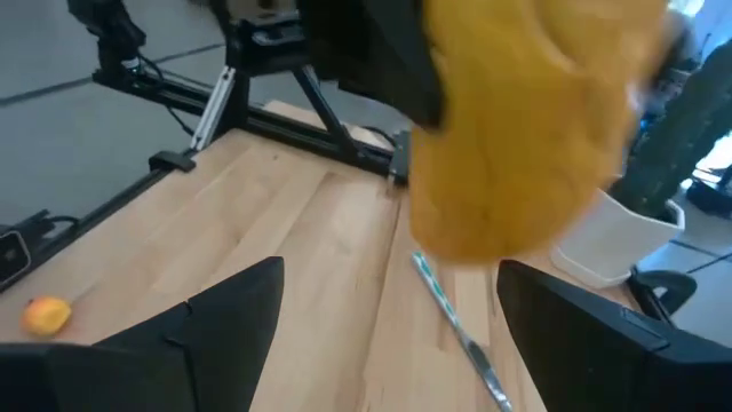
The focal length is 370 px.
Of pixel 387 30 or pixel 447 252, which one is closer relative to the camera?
pixel 387 30

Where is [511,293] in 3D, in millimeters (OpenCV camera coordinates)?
(39, 23, 98)

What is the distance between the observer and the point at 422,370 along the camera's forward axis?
1.224ft

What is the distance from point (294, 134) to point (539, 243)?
62.3 centimetres

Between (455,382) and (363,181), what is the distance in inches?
14.41

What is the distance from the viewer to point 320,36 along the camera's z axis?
5.20 inches

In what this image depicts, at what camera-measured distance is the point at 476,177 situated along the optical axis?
0.312 feet

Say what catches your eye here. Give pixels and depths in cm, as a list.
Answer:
- silver-bladed knife (458, 333): 42.2 cm
- fruit (526, 127): 8.5 cm

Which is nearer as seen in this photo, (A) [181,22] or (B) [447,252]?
(B) [447,252]

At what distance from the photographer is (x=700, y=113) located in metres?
0.438

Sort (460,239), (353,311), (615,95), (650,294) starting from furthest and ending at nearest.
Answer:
(650,294) → (353,311) → (460,239) → (615,95)

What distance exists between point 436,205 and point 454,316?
0.365 metres

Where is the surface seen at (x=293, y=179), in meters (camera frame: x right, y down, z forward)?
(-0.112, -0.046, 0.596)

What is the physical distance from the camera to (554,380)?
80 mm

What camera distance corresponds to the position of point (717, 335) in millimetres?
1945

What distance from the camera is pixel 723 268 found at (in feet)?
8.397

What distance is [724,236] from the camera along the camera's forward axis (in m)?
3.019

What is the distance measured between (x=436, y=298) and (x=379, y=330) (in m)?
0.095
